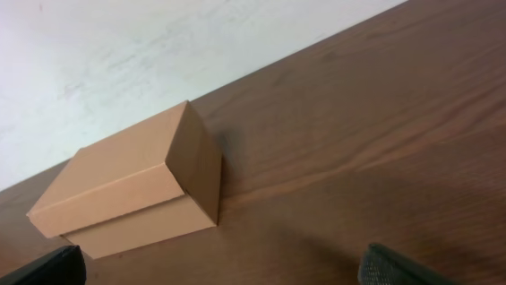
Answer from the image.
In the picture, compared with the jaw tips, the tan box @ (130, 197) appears higher.
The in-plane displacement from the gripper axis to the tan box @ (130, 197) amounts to 93 mm left and 86 mm down.
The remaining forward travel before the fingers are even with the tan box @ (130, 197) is 180 mm.
